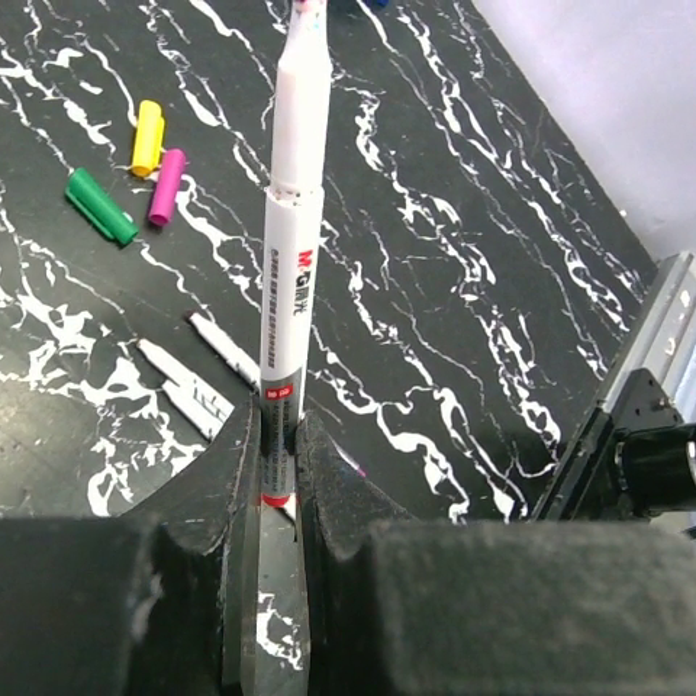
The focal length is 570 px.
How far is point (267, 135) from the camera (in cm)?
35.8
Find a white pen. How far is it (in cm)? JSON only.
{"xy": [303, 68], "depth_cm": 8.1}
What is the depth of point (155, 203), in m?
0.294
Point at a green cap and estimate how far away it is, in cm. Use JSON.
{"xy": [84, 192], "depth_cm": 27.7}
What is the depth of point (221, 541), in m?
0.071
